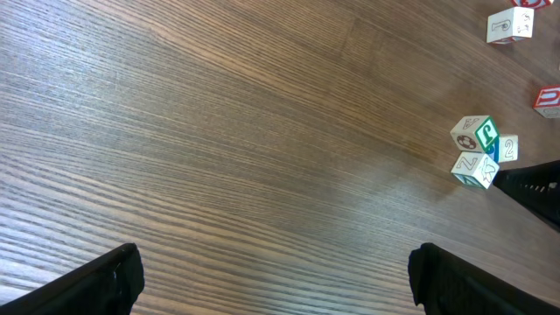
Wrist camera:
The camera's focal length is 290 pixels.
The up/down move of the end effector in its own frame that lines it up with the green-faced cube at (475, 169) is 8cm down.
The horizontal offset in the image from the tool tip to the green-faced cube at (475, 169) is 21cm right.
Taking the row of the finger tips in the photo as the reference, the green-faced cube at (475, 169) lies above it.
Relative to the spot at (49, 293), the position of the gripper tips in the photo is higher.
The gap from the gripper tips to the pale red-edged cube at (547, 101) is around 44cm.
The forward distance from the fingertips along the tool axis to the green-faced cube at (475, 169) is 20cm.
